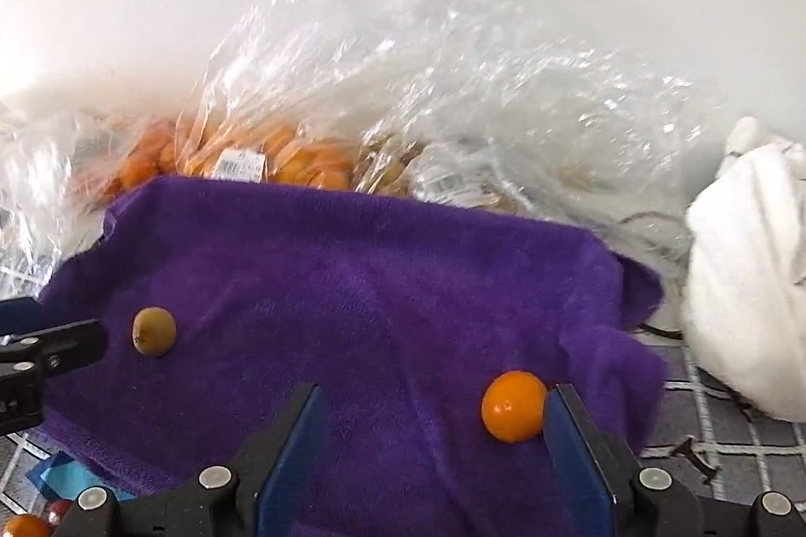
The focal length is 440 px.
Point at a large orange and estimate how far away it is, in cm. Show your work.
Position in the image: (511, 404)
Endpoints: (508, 442), (516, 370)
Span in pixels = sqrt((516 - 508)**2 + (442 - 370)**2) = 72 px
Real span ~ 3.2 cm
Distance = focal length * real span / span in pixels = 440 * 3.2 / 72 = 19.6 cm
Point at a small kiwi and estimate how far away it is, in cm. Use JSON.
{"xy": [153, 327], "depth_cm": 20.2}
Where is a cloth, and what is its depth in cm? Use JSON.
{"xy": [765, 313], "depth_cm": 18.6}
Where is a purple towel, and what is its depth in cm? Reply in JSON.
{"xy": [396, 304], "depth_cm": 25.3}
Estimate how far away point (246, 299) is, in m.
0.25
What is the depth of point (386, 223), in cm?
27.8
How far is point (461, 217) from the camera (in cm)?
27.0
